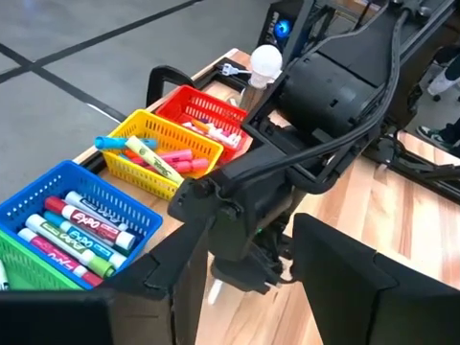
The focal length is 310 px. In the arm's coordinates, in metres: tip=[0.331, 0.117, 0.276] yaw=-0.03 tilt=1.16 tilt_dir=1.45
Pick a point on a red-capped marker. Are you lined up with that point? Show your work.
Red-capped marker: at (115, 236)
Spot straight below the gripper: below the picture
Error right in the picture ≈ -0.095 m
Error up in the picture ≈ 0.148 m
Picture right, in the arm's axes = (cos(yaw), sin(yaw)) = (cos(-0.03), sin(-0.03)) = (1.000, -0.030)
Picture up, in the arm's axes = (-sin(yaw), cos(yaw)) = (0.030, 1.000)
Move = error right · picture right + error up · picture up = -0.095 · (1.000, -0.030) + 0.148 · (0.030, 1.000) = (-0.091, 0.151) m
Target = tip + move = (0.331, 0.117) + (-0.091, 0.151) = (0.240, 0.268) m
Length of the move = √((-0.091)² + 0.151²) = 0.176 m
Lined up (within 0.02 m)? 0.176 ≥ 0.02, so no
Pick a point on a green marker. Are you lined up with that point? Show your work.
Green marker: at (36, 223)
Spot straight below the gripper: below the picture
Error right in the picture ≈ -0.189 m
Error up in the picture ≈ 0.155 m
Picture right, in the arm's axes = (cos(yaw), sin(yaw)) = (cos(-0.03), sin(-0.03)) = (1.000, -0.030)
Picture up, in the arm's axes = (-sin(yaw), cos(yaw)) = (0.030, 1.000)
Move = error right · picture right + error up · picture up = -0.189 · (1.000, -0.030) + 0.155 · (0.030, 1.000) = (-0.184, 0.161) m
Target = tip + move = (0.331, 0.117) + (-0.184, 0.161) = (0.147, 0.278) m
Length of the move = √((-0.184)² + 0.161²) = 0.244 m
Lined up (within 0.02 m)? 0.244 ≥ 0.02, so no
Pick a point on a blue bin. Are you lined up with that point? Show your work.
Blue bin: at (68, 177)
Spot straight below the gripper: below the picture
Error right in the picture ≈ -0.173 m
Error up in the picture ≈ 0.220 m
Picture right, in the arm's axes = (cos(yaw), sin(yaw)) = (cos(-0.03), sin(-0.03)) = (1.000, -0.030)
Picture up, in the arm's axes = (-sin(yaw), cos(yaw)) = (0.030, 1.000)
Move = error right · picture right + error up · picture up = -0.173 · (1.000, -0.030) + 0.220 · (0.030, 1.000) = (-0.166, 0.225) m
Target = tip + move = (0.331, 0.117) + (-0.166, 0.225) = (0.165, 0.342) m
Length of the move = √((-0.166)² + 0.225²) = 0.280 m
Lined up (within 0.02 m)? 0.280 ≥ 0.02, so no
